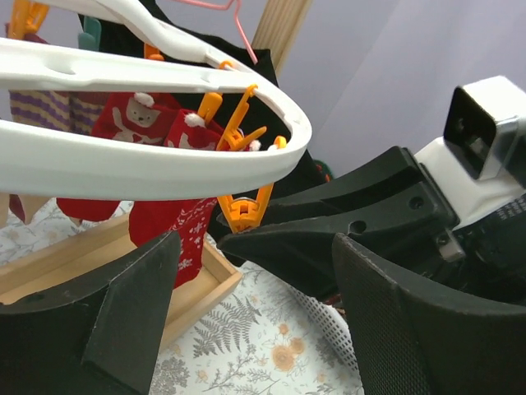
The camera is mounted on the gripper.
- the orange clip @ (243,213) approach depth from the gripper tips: 3 cm
